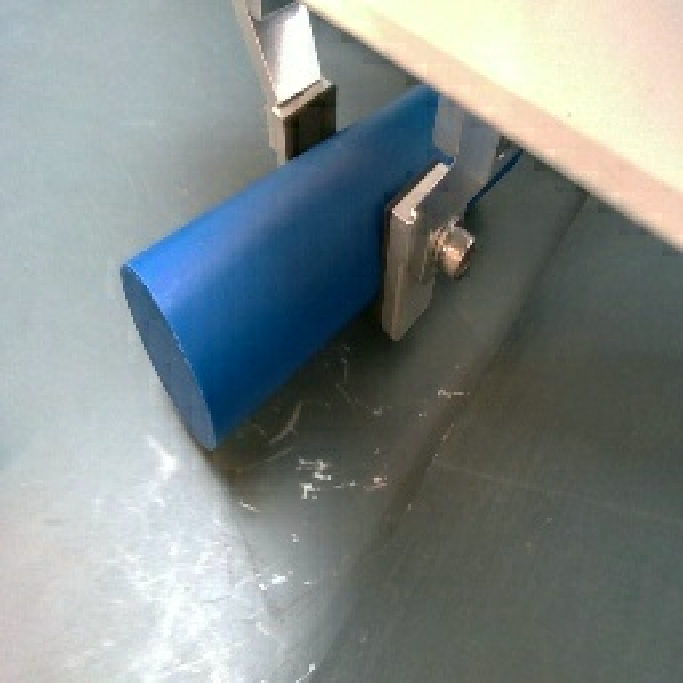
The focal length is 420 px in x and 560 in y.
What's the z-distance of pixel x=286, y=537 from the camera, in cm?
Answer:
~11.3 centimetres.
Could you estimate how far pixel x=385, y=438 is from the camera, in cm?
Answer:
~12.9 centimetres.
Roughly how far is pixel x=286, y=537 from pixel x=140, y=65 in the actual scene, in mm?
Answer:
~207 millimetres.
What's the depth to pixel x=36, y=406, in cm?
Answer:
~12.4 centimetres.
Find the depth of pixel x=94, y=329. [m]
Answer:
~0.139 metres.
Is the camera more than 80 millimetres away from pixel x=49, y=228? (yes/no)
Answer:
Yes.
